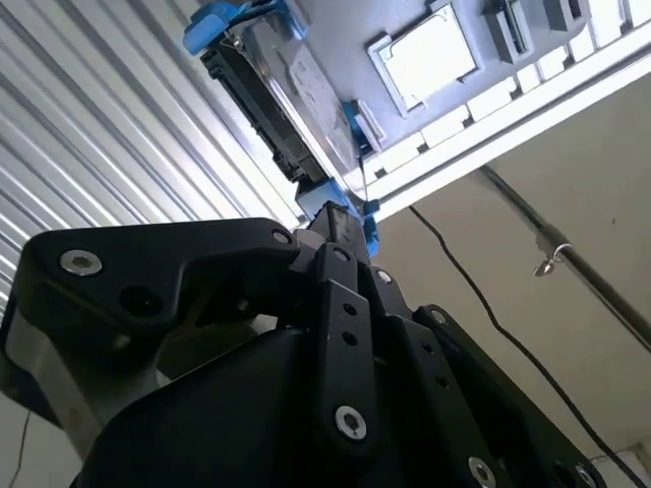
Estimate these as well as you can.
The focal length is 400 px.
Let me know the depth of the spot at x=505, y=375. I need it in inches. Digits only. 4.0
please estimate depth for the spot at x=427, y=44
I need it in inches. Digits only. 10.6
Estimate how far from the lens the spot at x=377, y=126 is. I need it in inches. Digits only. 12.1
When you look at this photo, can you tell me which of the two, the spot at x=598, y=141 or the spot at x=628, y=268, is positioned farther away from the camera that took it? spot at x=628, y=268
Which is nearer to us in this shot, the spot at x=435, y=193 or the spot at x=534, y=452? spot at x=534, y=452
